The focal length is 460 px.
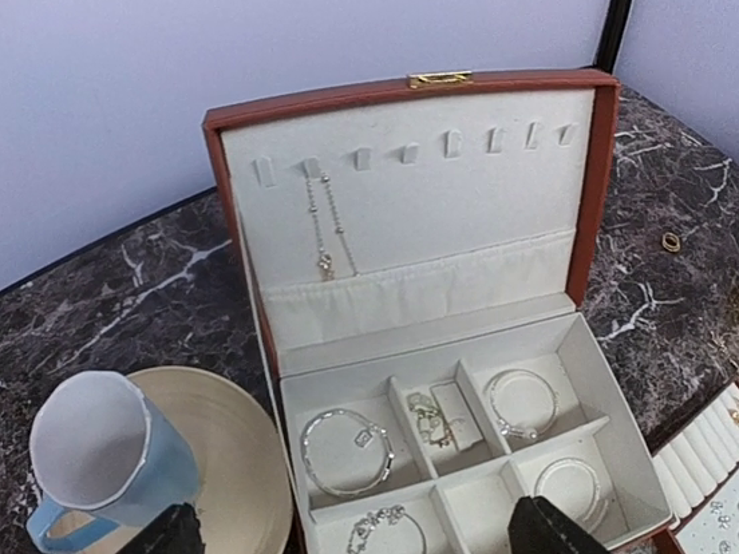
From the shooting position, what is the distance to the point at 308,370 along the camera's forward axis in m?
0.297

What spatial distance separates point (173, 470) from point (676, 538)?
0.343 m

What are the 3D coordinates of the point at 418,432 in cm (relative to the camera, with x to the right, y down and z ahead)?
(3.3, 10.3, 29.2)

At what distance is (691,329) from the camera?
374 mm

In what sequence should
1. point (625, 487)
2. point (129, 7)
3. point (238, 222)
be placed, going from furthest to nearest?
point (129, 7) > point (625, 487) > point (238, 222)

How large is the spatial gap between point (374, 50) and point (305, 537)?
51.5 centimetres

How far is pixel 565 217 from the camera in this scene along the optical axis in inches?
11.59

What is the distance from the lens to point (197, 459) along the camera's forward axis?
306 mm

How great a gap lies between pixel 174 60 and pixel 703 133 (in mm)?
833

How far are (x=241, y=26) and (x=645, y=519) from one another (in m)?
0.553

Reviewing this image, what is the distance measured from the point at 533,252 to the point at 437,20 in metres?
0.389

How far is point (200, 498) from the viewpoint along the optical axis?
28.7 centimetres

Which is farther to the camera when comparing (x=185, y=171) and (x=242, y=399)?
(x=185, y=171)

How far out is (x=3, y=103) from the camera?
316mm

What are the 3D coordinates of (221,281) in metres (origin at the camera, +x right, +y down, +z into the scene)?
(-0.140, 0.004, 0.419)

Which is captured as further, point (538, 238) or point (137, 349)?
point (137, 349)

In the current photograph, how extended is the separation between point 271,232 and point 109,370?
23.2 centimetres

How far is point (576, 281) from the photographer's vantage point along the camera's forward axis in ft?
1.045

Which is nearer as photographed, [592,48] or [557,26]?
[557,26]

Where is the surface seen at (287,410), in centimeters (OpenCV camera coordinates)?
(-5.2, 8.5, 28.1)

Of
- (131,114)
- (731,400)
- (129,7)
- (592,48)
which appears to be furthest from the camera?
(592,48)

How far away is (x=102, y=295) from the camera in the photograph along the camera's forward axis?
410mm

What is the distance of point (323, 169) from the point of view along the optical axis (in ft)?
0.782
